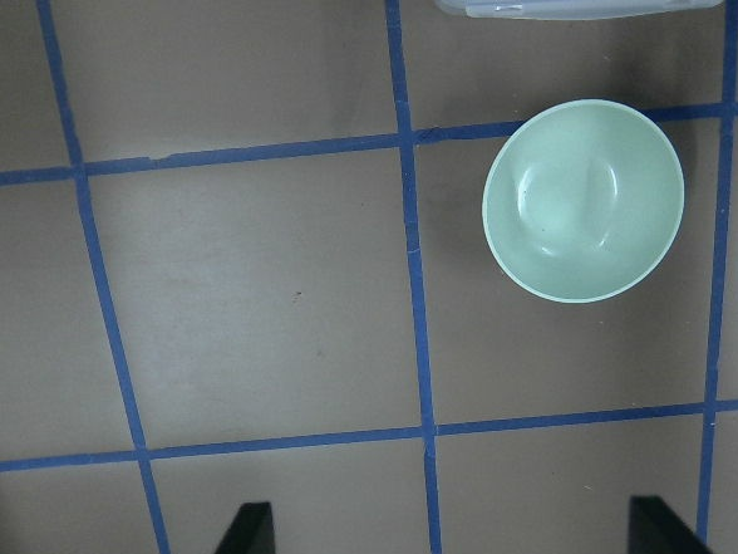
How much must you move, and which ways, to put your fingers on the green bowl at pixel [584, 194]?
The green bowl at pixel [584, 194] is 4.8 in right, 4.2 in up and 11.4 in forward.

